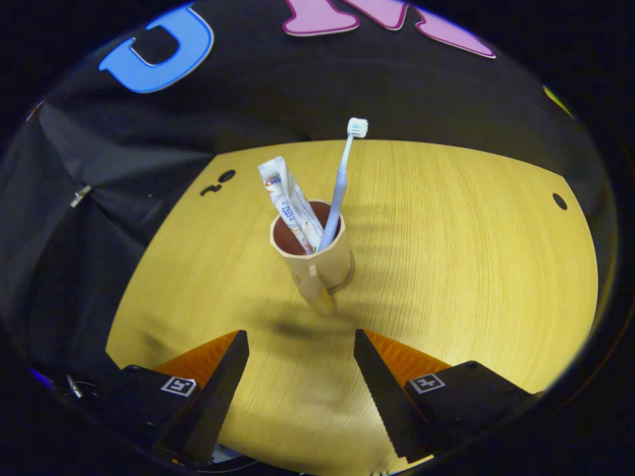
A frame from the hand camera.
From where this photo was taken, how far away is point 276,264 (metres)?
0.318 metres

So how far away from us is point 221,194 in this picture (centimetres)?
45.9 centimetres

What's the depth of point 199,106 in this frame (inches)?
12.9 inches

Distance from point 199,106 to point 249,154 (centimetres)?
22.5 centimetres

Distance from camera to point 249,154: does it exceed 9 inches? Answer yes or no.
yes

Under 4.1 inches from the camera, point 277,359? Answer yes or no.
no

